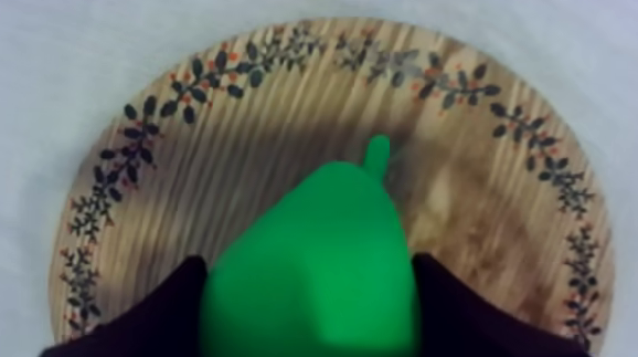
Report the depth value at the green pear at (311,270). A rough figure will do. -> Close to 4 inches.
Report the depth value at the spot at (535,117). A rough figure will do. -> Close to 8 inches.
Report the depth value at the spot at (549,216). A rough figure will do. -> Close to 8 inches.
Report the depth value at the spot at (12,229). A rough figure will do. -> Close to 8 inches.
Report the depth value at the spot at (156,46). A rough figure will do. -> Close to 8 inches.
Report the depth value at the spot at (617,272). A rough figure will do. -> Close to 9 inches.
